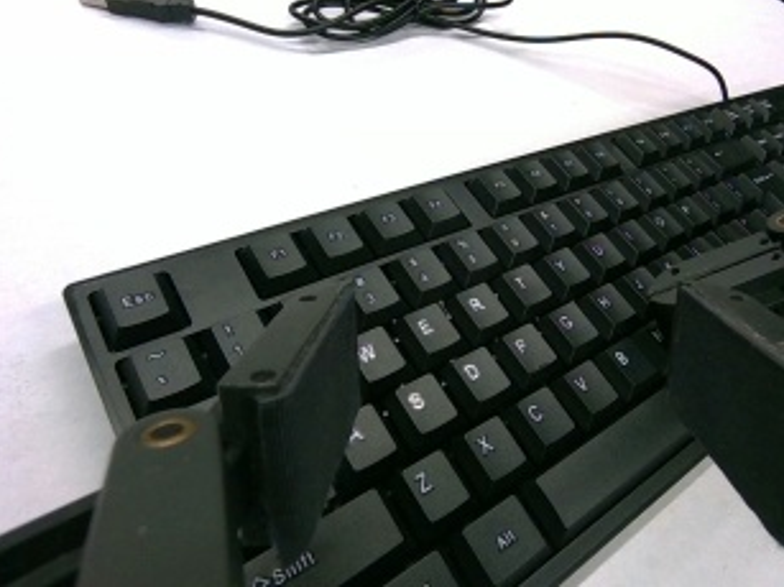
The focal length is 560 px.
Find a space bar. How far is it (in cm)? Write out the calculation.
Pixel: (591, 478)
Opposite edges: (590, 442), (627, 491)
Size in pixels = √((627 - 590)² + (491 - 442)²) = 61 px
Physical size ≈ 1.6 cm
Depth = focal length × physical size / size in pixels = 560 × 1.6 / 61 = 14.7 cm
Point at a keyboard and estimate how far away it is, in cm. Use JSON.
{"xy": [519, 440], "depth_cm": 15.4}
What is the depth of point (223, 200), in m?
0.197
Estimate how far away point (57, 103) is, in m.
0.205
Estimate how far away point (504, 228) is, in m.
0.195
